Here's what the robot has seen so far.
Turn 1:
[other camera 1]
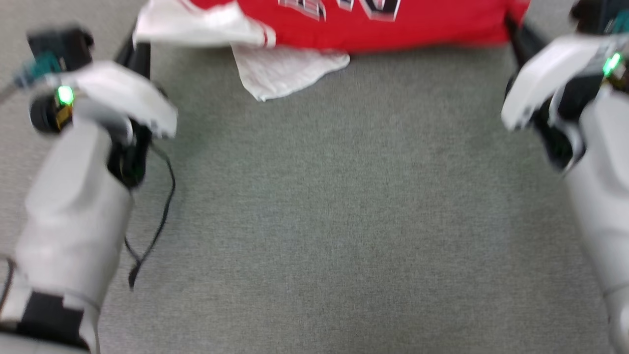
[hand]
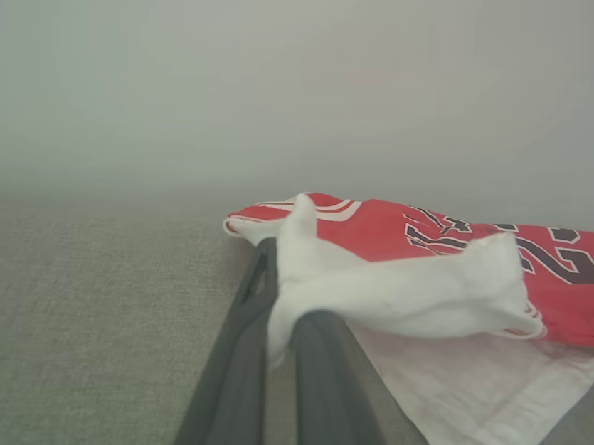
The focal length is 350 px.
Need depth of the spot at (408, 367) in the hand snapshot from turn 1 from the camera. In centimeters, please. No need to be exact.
21
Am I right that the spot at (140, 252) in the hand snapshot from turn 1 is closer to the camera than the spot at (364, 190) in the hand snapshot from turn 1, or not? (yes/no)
Yes.
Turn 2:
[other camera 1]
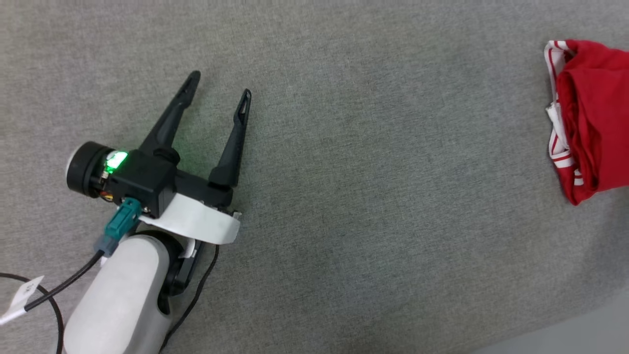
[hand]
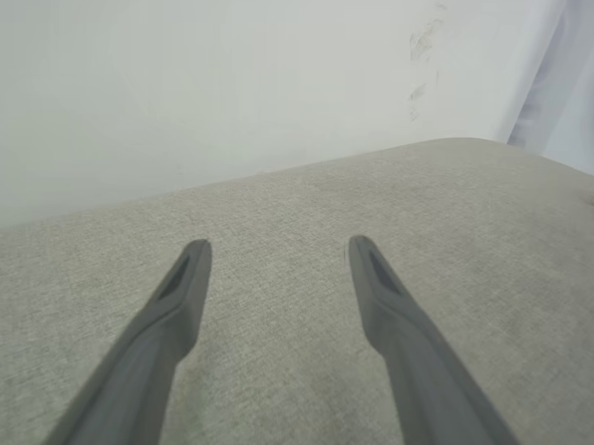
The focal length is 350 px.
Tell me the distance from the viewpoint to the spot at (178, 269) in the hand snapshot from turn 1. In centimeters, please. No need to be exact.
24
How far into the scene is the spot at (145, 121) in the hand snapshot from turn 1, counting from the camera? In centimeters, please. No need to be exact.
40
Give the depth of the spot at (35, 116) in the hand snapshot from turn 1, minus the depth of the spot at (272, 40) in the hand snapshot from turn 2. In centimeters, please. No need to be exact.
-7
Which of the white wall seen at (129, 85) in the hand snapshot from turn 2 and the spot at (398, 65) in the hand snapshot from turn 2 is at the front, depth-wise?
white wall seen at (129, 85) in the hand snapshot from turn 2
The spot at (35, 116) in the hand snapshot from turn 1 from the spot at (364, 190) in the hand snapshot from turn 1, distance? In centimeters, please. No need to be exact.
41
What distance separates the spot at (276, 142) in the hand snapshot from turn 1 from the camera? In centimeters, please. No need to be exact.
42
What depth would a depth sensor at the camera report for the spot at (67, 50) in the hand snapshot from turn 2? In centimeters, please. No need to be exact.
34
